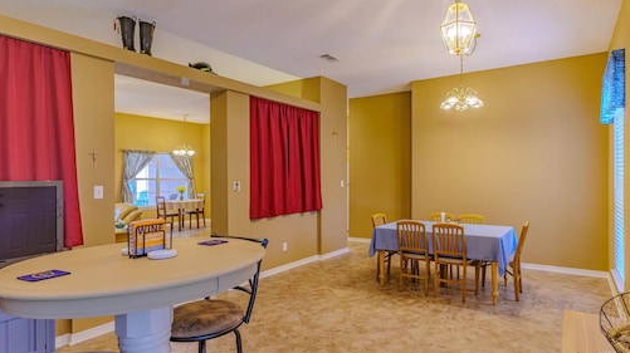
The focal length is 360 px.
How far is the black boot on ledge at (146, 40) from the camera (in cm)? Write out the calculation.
Edge pixels: (146, 21), (146, 54)
Physical size ≈ 33.4 cm
Apparent size = 54 − 21 = 33 px
Distance from the camera = focal length × physical size / apparent size = 360 × 33.4 / 33 = 364.4 cm
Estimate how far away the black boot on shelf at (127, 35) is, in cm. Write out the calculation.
Edge pixels: (126, 16), (125, 49)
Physical size ≈ 31.8 cm
Apparent size = √((126 − 125)² + (49 − 16)²) = 33 px
Distance from the camera = focal length × physical size / apparent size = 360 × 31.8 / 33 = 346.9 cm
